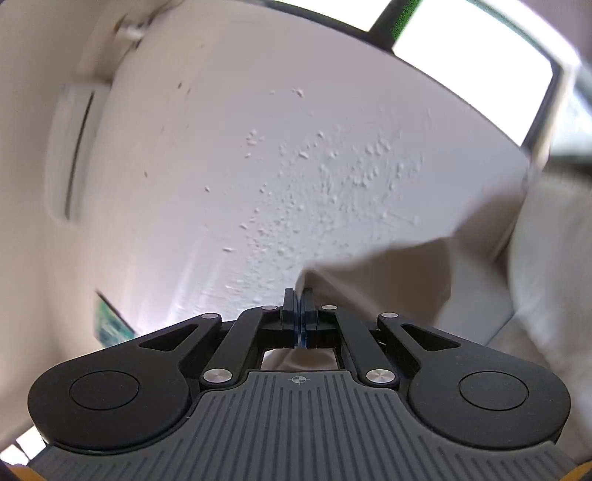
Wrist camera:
Input: Guess how far pixel (x=460, y=243) is from the lens.
Output: The z-distance from the camera to pixel (x=460, y=243) is 728 mm.
Input: Pixel (x=79, y=186) nearer to the lens than pixel (x=461, y=178)? (Y/N)
Output: N.
Input: Give me the depth of pixel (x=368, y=248).
Output: Looking through the camera, pixel (x=368, y=248) is about 822 mm away.
